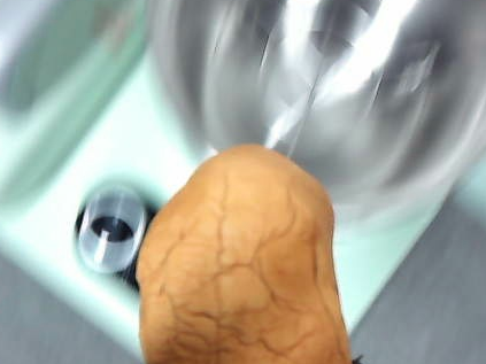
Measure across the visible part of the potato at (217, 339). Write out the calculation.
True size ~ 4.3 cm
Endpoints: (143, 349), (343, 324)
Apparent size = sqrt((343 - 143)**2 + (349 - 324)**2) = 202 px
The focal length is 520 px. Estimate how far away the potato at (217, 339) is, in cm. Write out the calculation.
Distance from the camera = focal length * true size / apparent size = 520 * 4.3 / 202 = 11.1 cm
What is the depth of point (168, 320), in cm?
10.9
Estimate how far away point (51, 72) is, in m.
0.250
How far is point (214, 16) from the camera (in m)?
0.238
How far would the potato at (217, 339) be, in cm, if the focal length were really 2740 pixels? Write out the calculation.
Distance from the camera = focal length * true size / apparent size = 2740 * 4.3 / 202 = 58.3 cm
